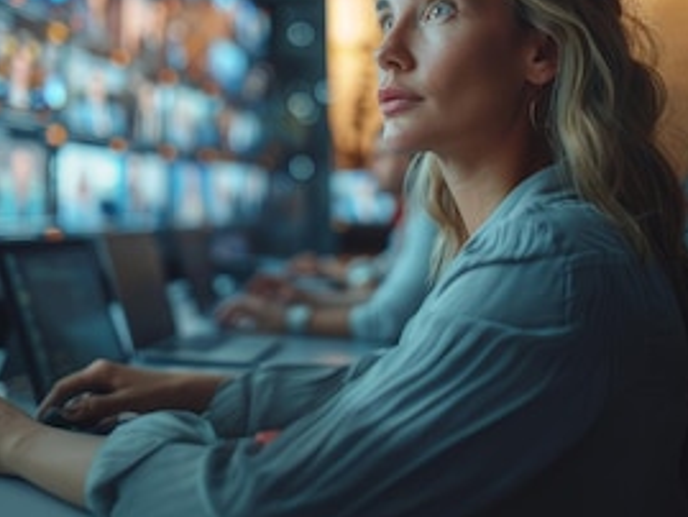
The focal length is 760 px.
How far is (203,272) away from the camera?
254cm

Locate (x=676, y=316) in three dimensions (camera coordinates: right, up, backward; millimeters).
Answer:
(321, -55, -712)

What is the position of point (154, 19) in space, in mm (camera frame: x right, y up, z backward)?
(-727, 932, -2958)

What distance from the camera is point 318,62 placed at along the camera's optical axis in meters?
4.43

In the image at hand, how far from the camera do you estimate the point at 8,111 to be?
2.06 m

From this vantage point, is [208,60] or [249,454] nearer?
[249,454]

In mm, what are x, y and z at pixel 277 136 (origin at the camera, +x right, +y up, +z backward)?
(-378, 716, -4444)

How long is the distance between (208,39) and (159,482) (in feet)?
10.3

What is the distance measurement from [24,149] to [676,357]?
1904 millimetres

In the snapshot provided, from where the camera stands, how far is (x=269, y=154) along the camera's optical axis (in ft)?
14.5

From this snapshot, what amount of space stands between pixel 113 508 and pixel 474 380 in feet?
1.21

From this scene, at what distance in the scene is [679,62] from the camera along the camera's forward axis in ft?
12.3

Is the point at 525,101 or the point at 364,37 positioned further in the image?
the point at 364,37

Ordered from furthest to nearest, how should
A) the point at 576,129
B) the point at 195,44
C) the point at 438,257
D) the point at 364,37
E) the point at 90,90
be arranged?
the point at 364,37
the point at 195,44
the point at 90,90
the point at 438,257
the point at 576,129

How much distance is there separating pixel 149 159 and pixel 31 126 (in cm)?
78

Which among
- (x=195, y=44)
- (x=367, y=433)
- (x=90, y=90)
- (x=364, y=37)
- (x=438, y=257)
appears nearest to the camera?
(x=367, y=433)

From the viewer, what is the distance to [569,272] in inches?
26.1

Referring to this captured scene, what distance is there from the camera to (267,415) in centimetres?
107

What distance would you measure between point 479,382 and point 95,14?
2254 mm

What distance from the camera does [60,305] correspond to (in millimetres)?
1400

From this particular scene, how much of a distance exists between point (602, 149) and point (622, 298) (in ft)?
0.73

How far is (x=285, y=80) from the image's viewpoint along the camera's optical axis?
14.7ft

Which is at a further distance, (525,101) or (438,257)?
(438,257)
